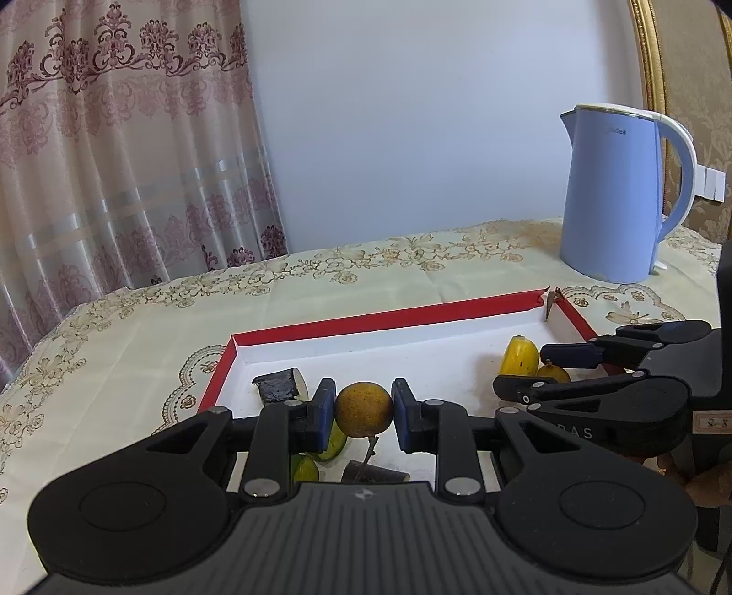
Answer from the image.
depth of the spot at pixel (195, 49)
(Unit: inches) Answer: I'd estimate 30.4 inches.
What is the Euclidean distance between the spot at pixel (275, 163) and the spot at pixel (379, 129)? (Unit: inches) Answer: About 16.3 inches.
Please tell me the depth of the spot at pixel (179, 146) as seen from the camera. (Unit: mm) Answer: I'd say 835 millimeters.
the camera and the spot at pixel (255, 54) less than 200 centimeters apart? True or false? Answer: true
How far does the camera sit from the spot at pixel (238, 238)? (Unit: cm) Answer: It's about 113.5 centimeters away.
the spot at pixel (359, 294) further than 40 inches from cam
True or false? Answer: false
